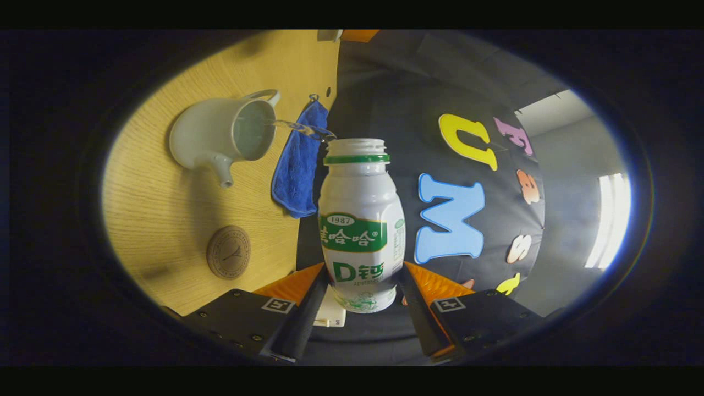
Q: Tell me how far into the scene the bottle seen at column 360, row 226 sits, measured from the camera.
A: 9.0 cm
Q: How far does the point at column 423, row 236 lie from the point of view of this shot?
A: 50.0 cm
Q: Report the depth value at the point at column 368, row 328.
A: 45.2 cm
Q: Work out which of the point at column 418, row 101 and the point at column 358, row 199 is closer to the camera.
A: The point at column 358, row 199
Q: distance from the bottle seen at column 360, row 226 to the point at column 418, row 101?
A: 74.0 cm
